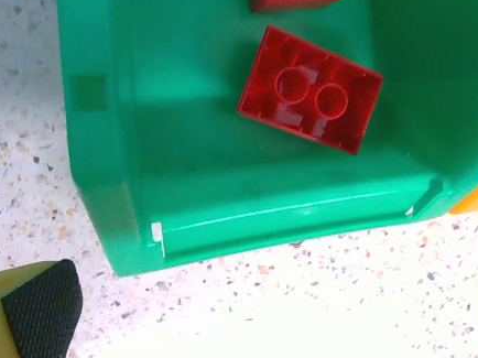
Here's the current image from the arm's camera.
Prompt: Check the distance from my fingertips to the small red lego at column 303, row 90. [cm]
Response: Approx. 7.5 centimetres.

